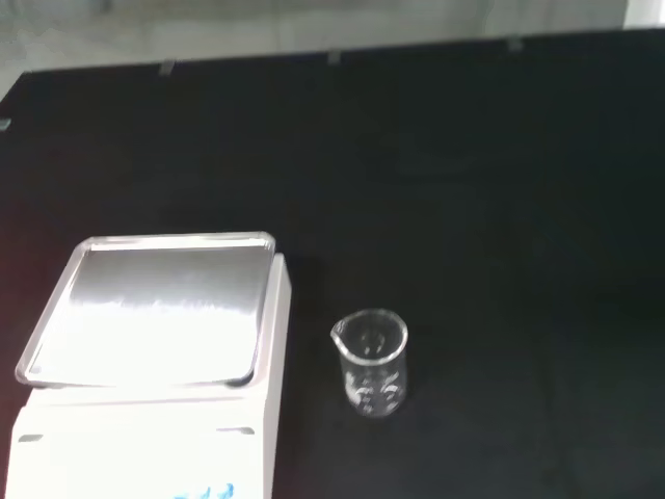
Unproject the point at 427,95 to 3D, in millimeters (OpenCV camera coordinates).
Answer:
(124, -209, 856)

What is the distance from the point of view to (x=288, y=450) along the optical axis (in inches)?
19.65

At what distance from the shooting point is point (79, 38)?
1080mm

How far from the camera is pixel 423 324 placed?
0.58m

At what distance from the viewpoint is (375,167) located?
75.2 centimetres

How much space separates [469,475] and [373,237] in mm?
270

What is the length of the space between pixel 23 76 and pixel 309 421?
0.78m

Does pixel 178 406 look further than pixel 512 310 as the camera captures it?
No

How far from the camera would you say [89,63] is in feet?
3.64

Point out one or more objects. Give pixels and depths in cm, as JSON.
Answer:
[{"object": "pan", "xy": [156, 307], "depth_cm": 52.5}]

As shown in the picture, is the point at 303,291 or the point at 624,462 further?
the point at 303,291

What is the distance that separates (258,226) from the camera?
2.277 feet

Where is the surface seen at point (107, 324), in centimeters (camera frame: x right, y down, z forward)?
(-18.4, 6.0, 51.5)

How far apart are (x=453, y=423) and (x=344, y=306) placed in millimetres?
154

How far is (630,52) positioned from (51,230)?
0.79m

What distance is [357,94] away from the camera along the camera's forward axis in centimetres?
87.4

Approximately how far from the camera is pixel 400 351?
0.47 meters

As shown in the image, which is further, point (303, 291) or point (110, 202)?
point (110, 202)
